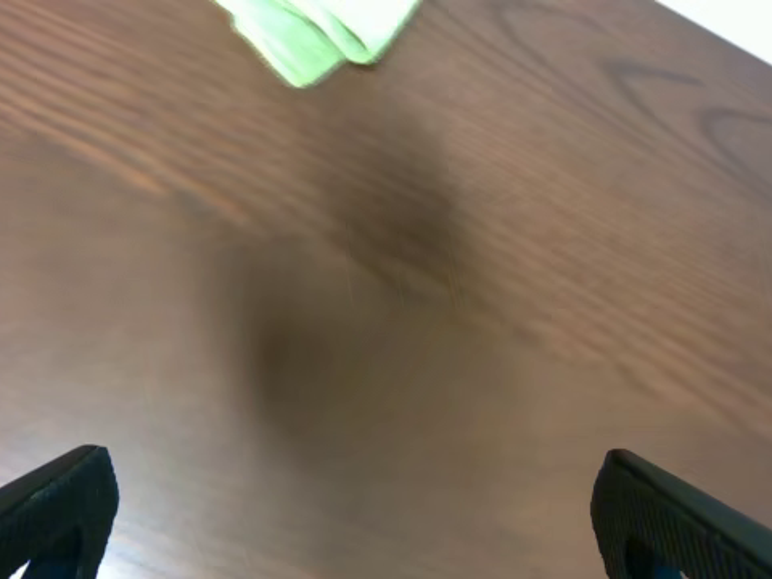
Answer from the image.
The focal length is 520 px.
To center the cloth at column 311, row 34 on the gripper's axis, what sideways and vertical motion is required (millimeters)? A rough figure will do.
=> You'd go 24 mm left and 73 mm up.
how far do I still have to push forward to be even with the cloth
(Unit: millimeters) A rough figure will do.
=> Approx. 298 mm.
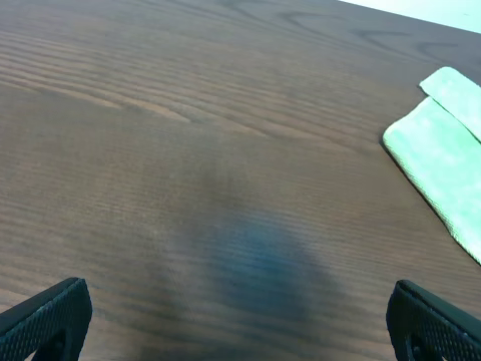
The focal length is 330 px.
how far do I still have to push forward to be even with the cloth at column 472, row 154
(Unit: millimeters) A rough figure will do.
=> Approx. 245 mm.
